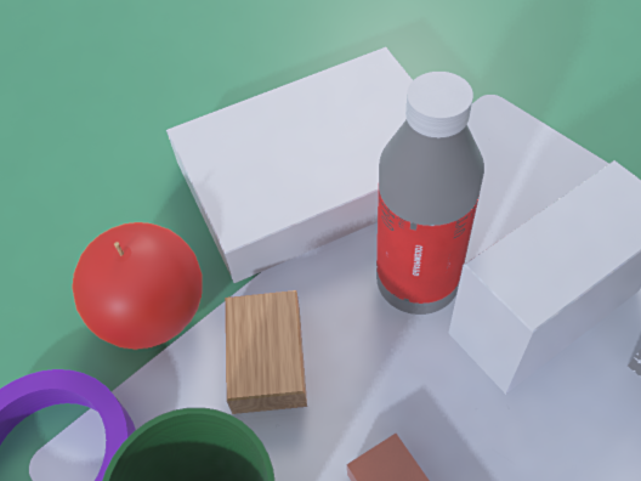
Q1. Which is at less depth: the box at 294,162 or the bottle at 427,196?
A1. The bottle

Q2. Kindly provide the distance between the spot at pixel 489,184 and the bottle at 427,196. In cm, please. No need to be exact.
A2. 17 cm

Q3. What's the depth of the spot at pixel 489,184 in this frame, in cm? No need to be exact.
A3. 50 cm

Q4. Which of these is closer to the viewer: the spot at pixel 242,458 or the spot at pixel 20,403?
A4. The spot at pixel 242,458

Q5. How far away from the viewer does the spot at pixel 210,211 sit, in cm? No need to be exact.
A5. 45 cm

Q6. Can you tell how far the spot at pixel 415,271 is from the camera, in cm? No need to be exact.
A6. 40 cm

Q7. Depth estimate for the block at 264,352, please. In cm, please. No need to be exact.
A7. 41 cm

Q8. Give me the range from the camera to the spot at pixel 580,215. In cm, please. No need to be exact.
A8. 38 cm

